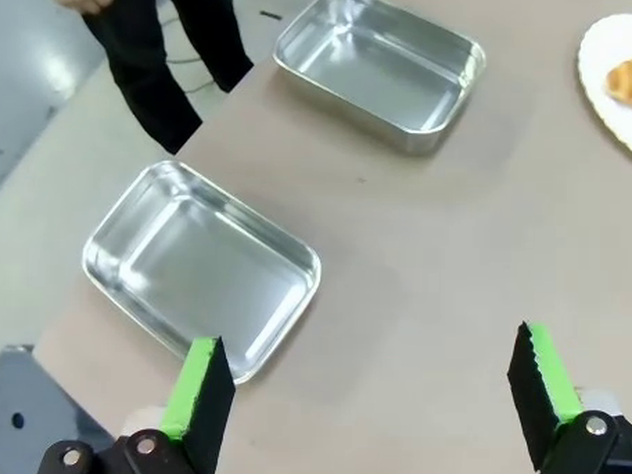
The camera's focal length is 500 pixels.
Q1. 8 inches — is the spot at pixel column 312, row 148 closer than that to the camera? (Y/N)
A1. N.

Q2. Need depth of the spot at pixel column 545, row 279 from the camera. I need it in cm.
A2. 42 centimeters.

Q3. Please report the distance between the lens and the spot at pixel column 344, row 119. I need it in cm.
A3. 48 centimeters.

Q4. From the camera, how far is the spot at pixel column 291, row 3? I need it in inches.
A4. 69 inches.

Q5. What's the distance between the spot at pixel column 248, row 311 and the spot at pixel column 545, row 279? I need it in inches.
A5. 10 inches.

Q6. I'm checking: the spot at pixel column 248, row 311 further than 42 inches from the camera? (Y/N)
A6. N.

